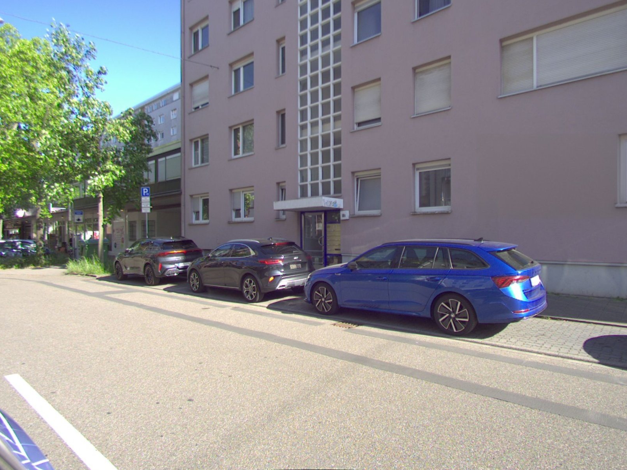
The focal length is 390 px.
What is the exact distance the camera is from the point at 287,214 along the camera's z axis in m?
14.9

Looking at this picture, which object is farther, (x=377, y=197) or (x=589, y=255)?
(x=377, y=197)

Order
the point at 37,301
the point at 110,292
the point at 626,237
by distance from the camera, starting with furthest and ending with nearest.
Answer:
the point at 110,292 → the point at 37,301 → the point at 626,237

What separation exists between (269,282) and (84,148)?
1448cm

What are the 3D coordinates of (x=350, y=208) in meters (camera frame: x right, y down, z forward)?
(1.21, -0.85, 12.89)

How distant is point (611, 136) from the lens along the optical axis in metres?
8.35

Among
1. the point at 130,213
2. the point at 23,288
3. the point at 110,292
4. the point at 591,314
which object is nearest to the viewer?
the point at 591,314

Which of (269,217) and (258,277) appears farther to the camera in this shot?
(269,217)

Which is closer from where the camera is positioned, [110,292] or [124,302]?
[124,302]

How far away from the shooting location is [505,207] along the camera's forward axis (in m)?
9.81

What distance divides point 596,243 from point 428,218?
3.95m

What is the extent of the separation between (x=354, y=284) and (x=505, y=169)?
544 centimetres

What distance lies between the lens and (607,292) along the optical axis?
326 inches

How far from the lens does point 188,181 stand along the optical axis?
780 inches

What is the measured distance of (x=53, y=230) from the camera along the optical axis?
4232 centimetres

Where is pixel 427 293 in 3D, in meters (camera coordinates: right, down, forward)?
(1.85, 0.92, 6.30)

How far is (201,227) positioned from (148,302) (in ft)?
31.4

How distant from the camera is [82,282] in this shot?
15.1 meters

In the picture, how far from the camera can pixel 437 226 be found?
1081 centimetres

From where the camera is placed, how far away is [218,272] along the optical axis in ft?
34.4

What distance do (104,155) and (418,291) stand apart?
16.5m

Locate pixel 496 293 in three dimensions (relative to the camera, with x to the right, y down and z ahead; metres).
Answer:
(2.66, 0.83, 5.65)

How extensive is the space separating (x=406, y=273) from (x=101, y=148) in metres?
16.2
